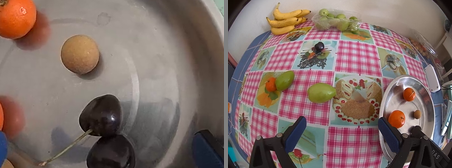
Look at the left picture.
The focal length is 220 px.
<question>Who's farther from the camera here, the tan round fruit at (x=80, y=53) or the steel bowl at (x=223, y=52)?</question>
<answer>the tan round fruit</answer>
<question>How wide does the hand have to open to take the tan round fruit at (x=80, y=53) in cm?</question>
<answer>2.6 cm</answer>
